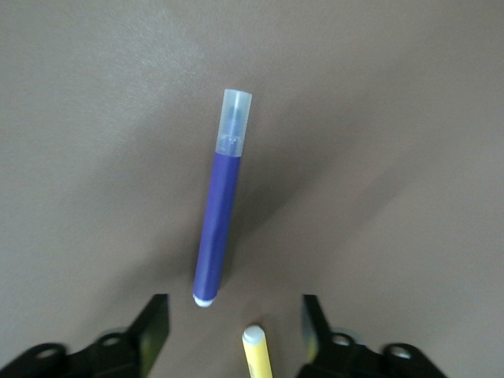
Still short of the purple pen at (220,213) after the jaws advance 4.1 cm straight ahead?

no

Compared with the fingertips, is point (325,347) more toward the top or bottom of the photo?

bottom

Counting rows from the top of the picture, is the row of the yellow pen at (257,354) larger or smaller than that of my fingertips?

larger

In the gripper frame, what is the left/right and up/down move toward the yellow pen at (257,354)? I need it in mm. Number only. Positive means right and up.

(13, -54)

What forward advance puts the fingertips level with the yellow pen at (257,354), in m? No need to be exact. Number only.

0.04

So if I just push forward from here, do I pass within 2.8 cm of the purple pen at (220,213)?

no

